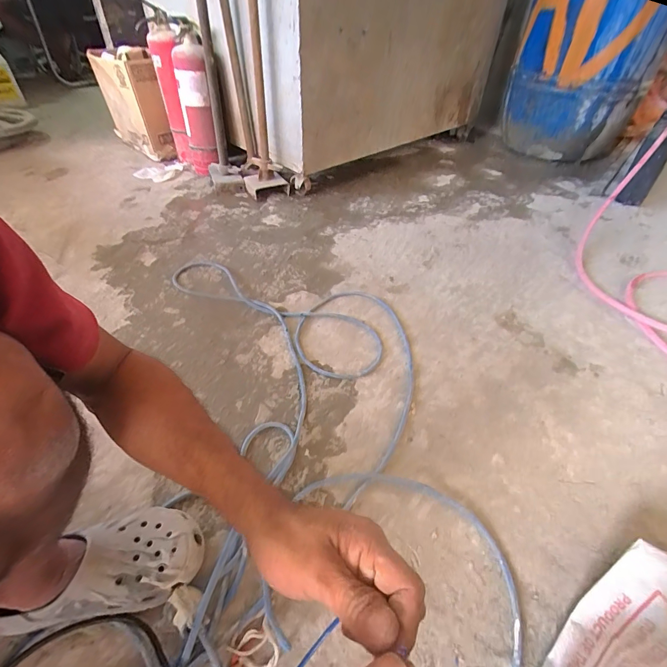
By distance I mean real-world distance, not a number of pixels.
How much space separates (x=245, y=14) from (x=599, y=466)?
1.289 metres

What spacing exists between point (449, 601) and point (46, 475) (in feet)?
1.598

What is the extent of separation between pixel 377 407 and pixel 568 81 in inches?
52.04

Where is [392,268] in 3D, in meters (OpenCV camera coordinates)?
(0.161, -0.177, 0.963)

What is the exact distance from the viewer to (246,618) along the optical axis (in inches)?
17.14

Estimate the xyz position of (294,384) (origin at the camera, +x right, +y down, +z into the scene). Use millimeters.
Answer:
(-78, 102, 700)

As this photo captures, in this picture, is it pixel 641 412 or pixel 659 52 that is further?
pixel 659 52

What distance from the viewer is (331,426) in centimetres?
64.2

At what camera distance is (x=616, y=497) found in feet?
1.831

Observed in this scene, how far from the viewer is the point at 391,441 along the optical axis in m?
0.623

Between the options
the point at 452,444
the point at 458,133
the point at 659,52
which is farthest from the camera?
the point at 458,133

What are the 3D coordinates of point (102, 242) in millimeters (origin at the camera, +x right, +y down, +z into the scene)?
(-661, -259, 1006)

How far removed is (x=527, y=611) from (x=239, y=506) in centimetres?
43.9

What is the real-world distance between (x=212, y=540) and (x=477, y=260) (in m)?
0.902

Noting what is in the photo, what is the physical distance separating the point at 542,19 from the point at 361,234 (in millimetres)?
941

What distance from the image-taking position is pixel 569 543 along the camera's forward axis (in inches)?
20.21

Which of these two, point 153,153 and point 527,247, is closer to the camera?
point 527,247

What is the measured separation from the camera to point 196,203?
3.943 ft

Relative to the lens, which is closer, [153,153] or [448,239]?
[448,239]

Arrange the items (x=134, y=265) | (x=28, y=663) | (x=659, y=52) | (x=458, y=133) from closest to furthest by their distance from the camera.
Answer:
(x=28, y=663) → (x=134, y=265) → (x=659, y=52) → (x=458, y=133)

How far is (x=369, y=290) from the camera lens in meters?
0.902

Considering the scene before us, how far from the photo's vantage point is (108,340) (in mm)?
335

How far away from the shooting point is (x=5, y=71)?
5.519ft
